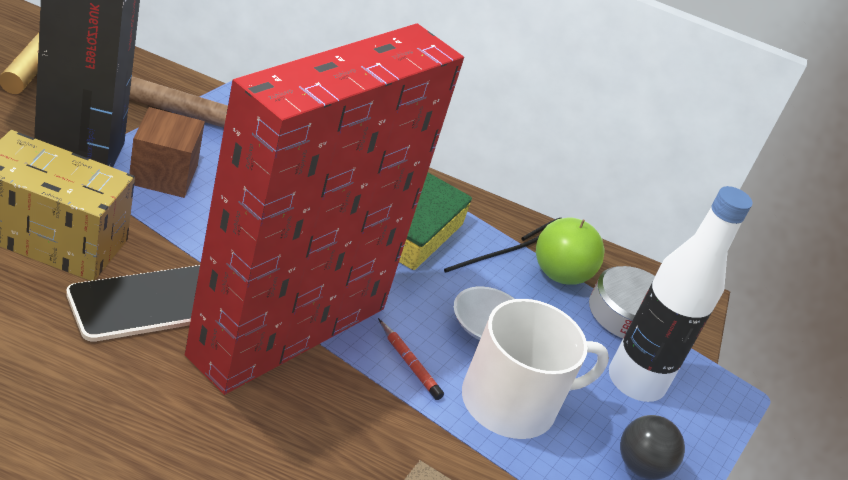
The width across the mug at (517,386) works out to 4.8 inches.
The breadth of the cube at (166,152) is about 2.6 inches.
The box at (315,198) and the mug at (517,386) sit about 9.7 inches from each other.
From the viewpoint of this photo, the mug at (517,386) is 38.6 inches away.
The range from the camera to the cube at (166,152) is 44.2 inches.
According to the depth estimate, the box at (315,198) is 35.0 inches from the camera.
